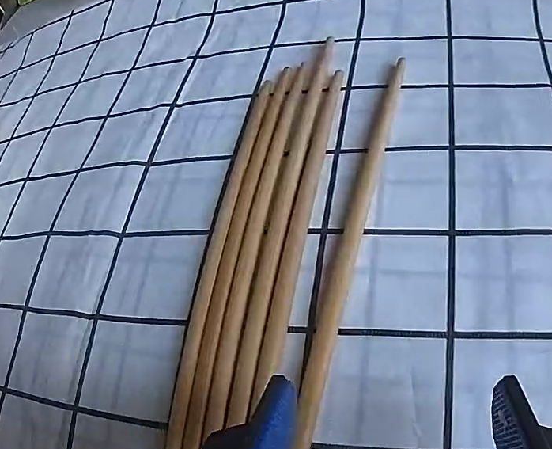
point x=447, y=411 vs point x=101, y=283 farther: point x=101, y=283
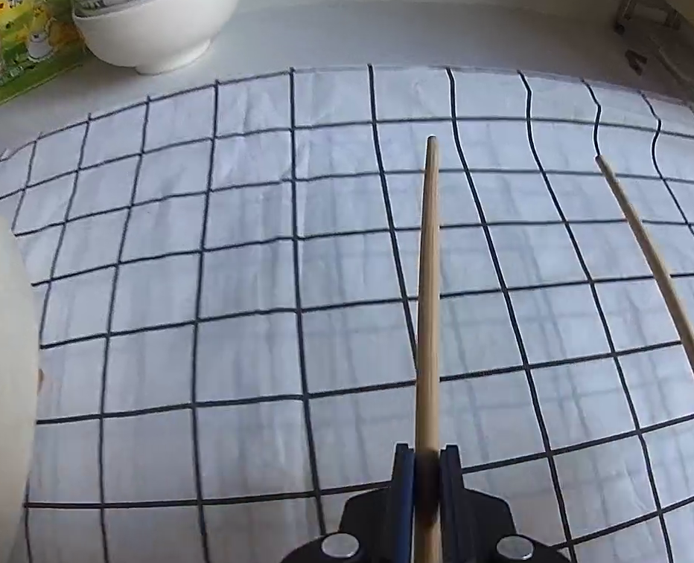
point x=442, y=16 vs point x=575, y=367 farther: point x=442, y=16
